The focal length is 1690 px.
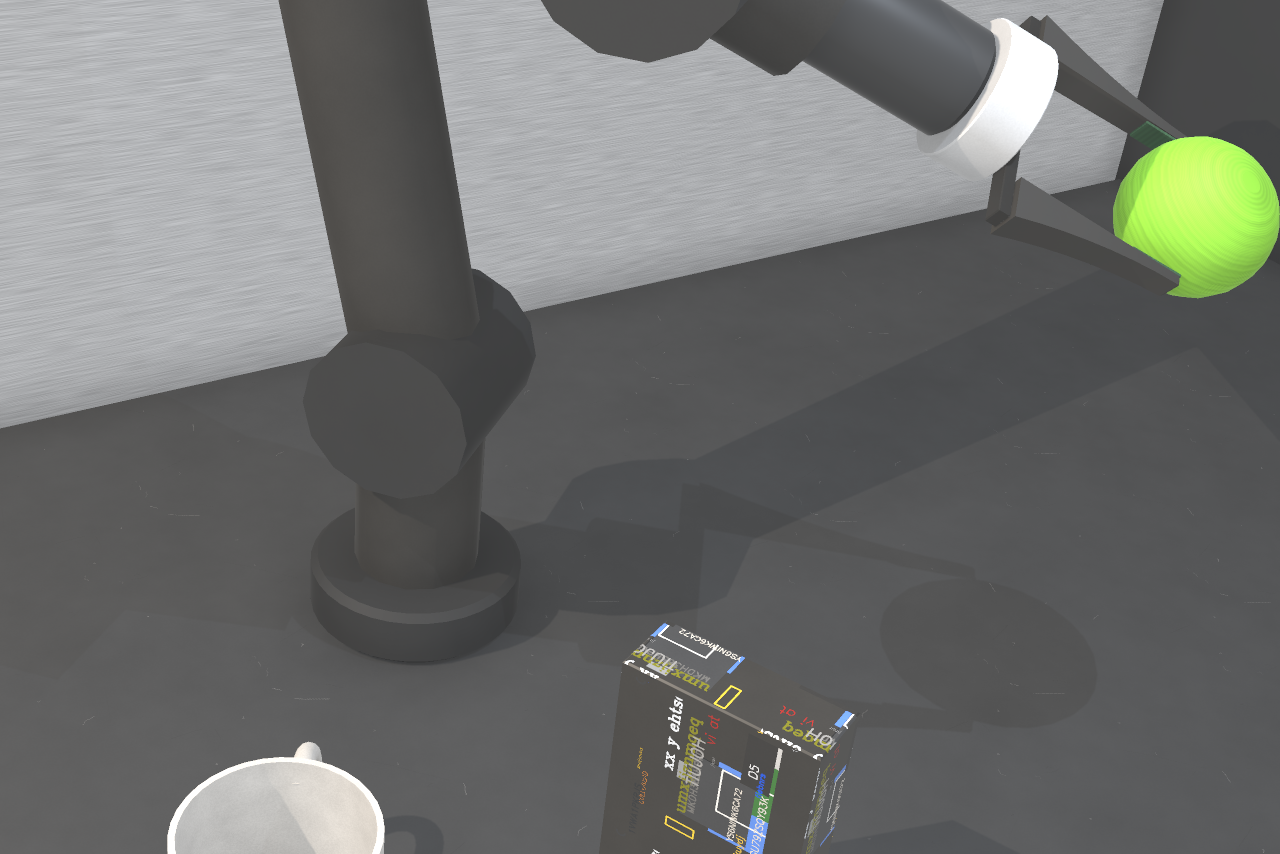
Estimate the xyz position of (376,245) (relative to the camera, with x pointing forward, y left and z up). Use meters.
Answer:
(0.837, 0.131, 0.090)

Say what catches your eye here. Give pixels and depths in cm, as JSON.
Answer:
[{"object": "mug", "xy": [279, 810], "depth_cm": 76.7}]

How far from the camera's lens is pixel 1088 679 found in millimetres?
993

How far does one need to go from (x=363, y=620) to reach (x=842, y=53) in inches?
16.99

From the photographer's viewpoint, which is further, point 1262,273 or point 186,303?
point 1262,273

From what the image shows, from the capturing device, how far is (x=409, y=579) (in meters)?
0.941

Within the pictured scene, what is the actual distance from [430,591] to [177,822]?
25.4 cm

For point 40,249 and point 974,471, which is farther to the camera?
point 974,471

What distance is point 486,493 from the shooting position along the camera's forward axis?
1.091 meters

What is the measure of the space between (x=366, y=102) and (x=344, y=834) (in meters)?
0.341

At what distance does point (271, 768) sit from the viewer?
2.468ft

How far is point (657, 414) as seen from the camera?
1.193m

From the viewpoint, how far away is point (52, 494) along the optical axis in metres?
1.044

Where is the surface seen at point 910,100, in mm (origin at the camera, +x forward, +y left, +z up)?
(685, -110, 132)

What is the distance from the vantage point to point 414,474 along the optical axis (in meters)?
0.882

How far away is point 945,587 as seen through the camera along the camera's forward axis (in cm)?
105.5

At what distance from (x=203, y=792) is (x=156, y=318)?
1.558ft

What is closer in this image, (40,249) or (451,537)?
(451,537)
